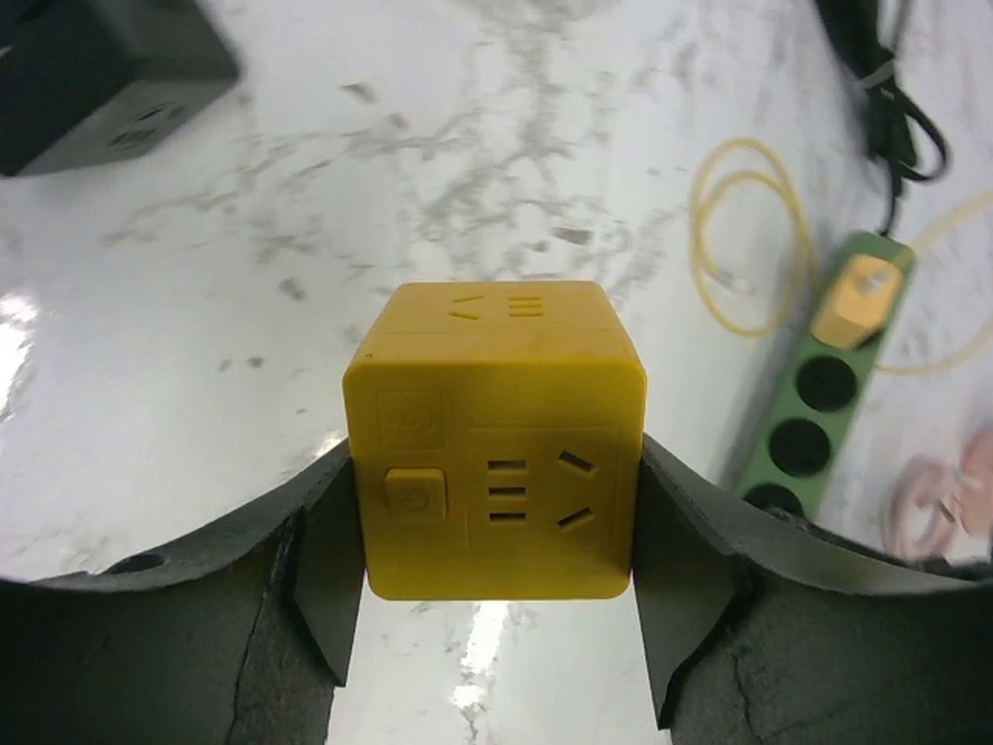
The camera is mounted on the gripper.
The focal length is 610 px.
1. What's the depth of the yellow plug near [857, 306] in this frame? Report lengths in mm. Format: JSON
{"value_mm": 343}
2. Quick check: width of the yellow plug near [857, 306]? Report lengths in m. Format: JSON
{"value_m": 0.037}
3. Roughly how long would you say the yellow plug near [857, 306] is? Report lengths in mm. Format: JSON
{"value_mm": 57}
